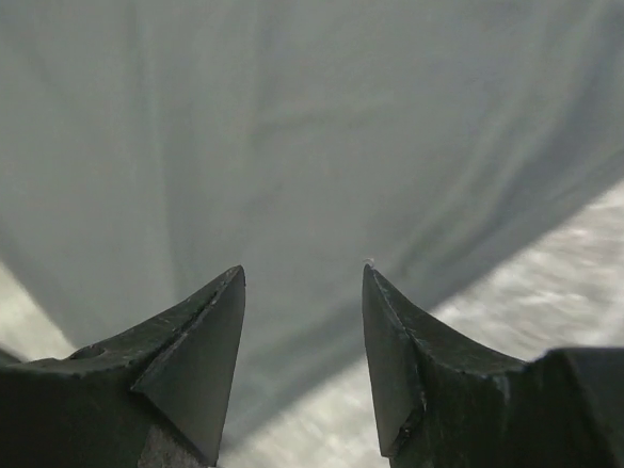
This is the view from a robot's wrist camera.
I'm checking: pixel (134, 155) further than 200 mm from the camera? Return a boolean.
true
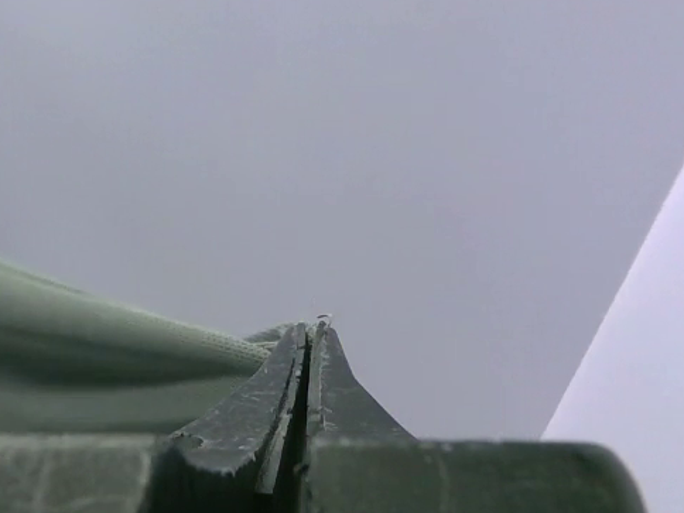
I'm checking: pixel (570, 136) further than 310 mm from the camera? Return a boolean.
true
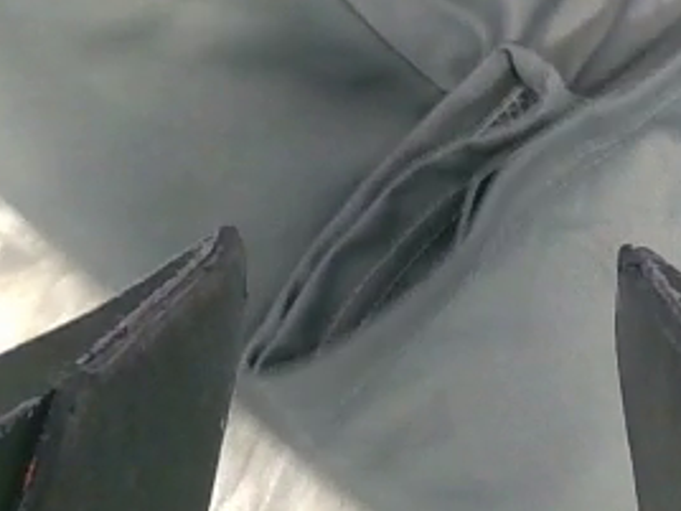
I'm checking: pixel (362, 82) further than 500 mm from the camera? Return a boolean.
false
